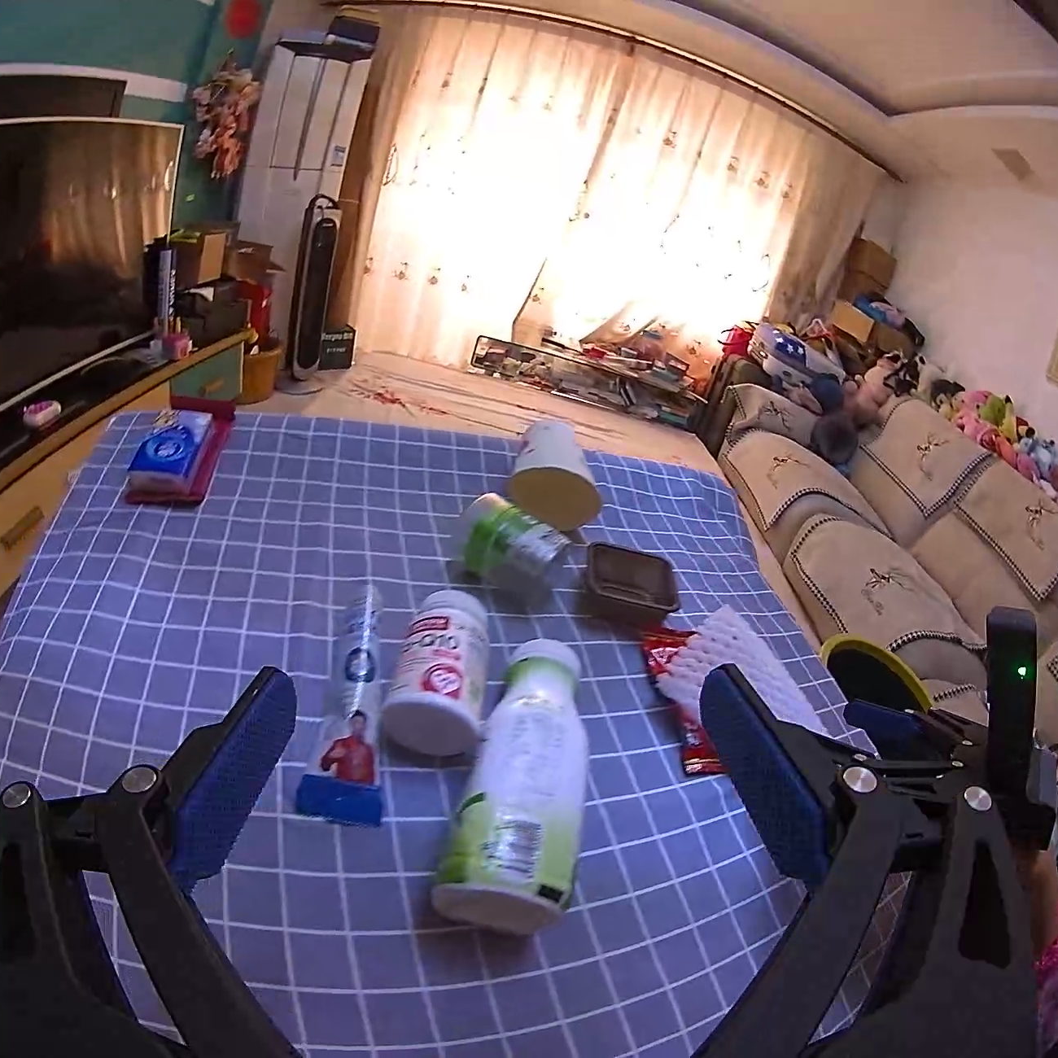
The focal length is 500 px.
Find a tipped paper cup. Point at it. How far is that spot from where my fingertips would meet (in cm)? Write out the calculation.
Where the fingertips would meet: at (492, 666), depth ≈ 13.1 cm
Tipped paper cup: at (552, 477), depth ≈ 39.2 cm
Ahead = object depth - fingertip depth = 39.2 - 13.1 = 26.1 cm
Right of the fingertips ≈ 4.7 cm
Down from the fingertips ≈ -8.1 cm
Distance = √(ahead² + right² + down²) = √(26.1² + 4.7² + (-8.1)²) = 27.7 cm
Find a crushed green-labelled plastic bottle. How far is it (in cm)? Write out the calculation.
Location: (509, 542)
Edge pixels: (458, 521), (551, 574)
Size in pixels = √((551 - 458)² + (574 - 521)²) = 107 px
True size ≈ 7.3 cm
Depth = focal length · true size / size in pixels = 500 · 7.3 / 107 = 34.1 cm
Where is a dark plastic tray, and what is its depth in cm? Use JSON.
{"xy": [629, 583], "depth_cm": 35.4}
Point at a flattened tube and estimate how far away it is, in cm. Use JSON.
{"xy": [352, 717], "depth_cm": 21.7}
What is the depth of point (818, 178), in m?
1.891
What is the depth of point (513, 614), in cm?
33.4
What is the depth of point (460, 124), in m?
2.022
